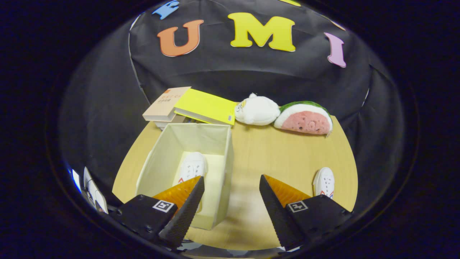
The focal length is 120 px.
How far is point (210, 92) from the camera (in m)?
0.684
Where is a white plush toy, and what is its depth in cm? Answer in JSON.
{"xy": [257, 110], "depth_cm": 43.2}
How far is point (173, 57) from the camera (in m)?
0.477
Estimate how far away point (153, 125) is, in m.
0.558
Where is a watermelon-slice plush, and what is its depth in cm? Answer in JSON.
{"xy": [304, 118], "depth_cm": 39.5}
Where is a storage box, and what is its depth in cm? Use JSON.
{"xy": [185, 137], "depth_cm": 35.3}
